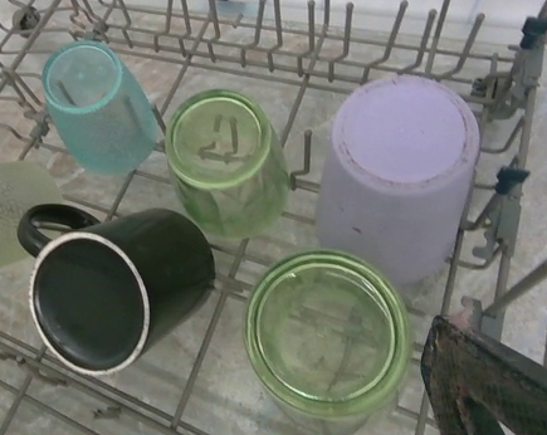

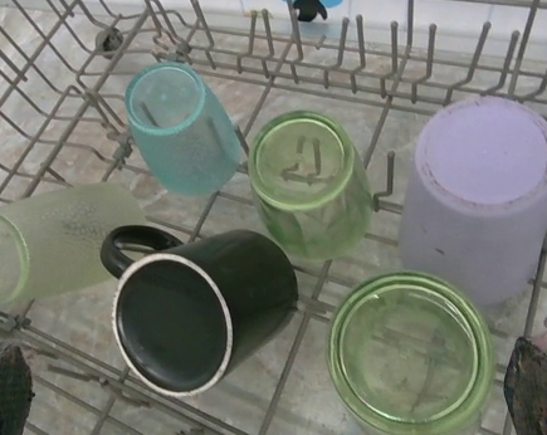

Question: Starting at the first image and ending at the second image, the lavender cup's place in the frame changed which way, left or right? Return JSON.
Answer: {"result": "right"}

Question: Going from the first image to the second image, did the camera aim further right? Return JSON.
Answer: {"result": "no"}

